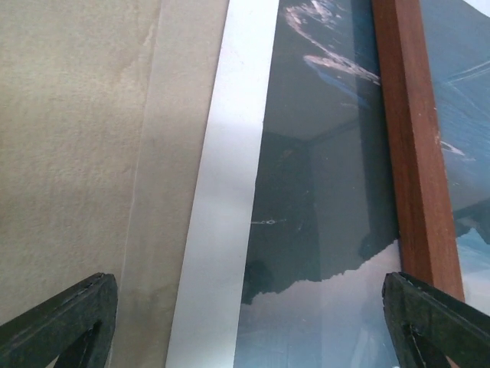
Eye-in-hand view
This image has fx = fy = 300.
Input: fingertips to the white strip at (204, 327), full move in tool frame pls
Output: 1.6 centimeters to the left, 2.3 centimeters down and 0.4 centimeters forward
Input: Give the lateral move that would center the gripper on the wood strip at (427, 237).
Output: 8.6 centimeters to the right
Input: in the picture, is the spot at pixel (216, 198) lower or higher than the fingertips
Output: higher
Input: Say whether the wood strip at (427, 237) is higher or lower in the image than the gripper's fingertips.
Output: higher
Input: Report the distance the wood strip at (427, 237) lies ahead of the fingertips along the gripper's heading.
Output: 4.8 centimeters
